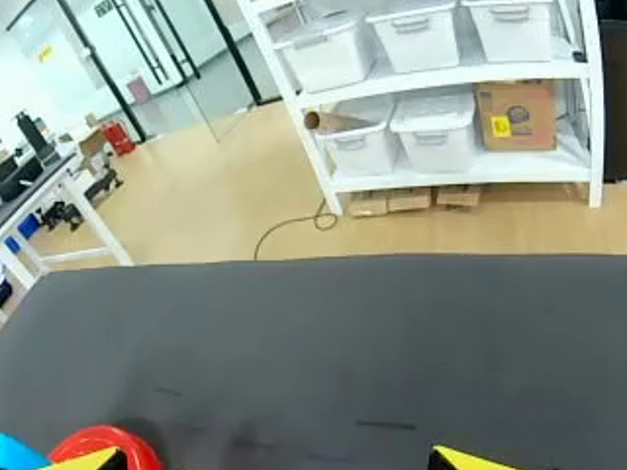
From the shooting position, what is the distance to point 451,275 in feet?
1.219

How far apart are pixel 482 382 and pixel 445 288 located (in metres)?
0.104

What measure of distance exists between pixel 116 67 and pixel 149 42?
0.567 metres

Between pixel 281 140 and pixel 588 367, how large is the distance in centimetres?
259.2

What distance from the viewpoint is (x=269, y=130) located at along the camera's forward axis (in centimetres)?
294.2

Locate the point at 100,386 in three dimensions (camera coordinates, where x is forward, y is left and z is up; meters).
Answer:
(0.415, 0.249, -0.170)

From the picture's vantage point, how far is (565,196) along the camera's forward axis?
4.702ft

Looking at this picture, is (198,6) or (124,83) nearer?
(198,6)

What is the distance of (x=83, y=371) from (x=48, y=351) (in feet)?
0.415

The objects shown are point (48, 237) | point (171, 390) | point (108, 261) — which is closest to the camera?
point (171, 390)

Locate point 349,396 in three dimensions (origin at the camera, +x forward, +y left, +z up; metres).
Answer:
(0.307, -0.029, -0.126)

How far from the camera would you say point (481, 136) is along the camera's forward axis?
150.5 cm

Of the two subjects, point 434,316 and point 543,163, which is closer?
point 434,316

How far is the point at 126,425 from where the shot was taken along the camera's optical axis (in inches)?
13.98

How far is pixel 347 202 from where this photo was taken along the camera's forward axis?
179.6 cm

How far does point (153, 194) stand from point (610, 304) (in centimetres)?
292.9

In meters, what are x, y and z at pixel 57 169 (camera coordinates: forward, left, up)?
(1.511, 1.067, 0.325)

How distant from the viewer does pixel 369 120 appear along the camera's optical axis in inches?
60.84

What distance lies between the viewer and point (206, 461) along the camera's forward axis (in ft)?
0.977

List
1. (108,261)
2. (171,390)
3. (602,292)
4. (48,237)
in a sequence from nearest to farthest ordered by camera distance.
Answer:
1. (602,292)
2. (171,390)
3. (108,261)
4. (48,237)

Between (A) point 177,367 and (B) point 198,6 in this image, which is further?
(B) point 198,6

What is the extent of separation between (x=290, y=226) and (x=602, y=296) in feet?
5.266

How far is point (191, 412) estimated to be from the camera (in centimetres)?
34.6
